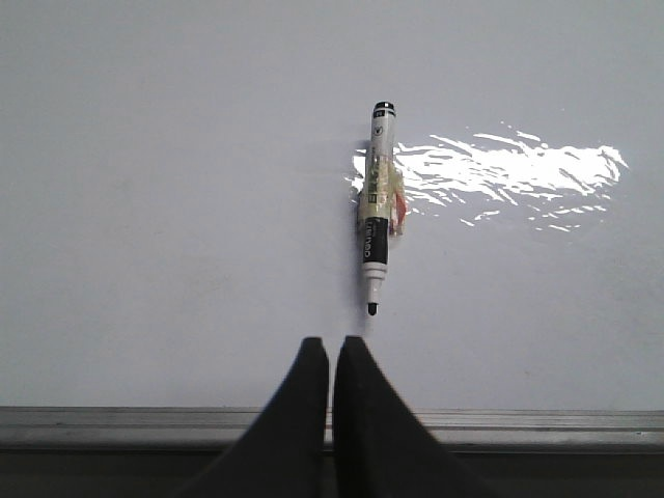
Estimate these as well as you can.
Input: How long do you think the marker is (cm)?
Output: 13.3 centimetres
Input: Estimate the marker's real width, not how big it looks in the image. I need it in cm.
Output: 1.7 centimetres
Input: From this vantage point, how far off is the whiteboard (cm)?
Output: 34.6 centimetres
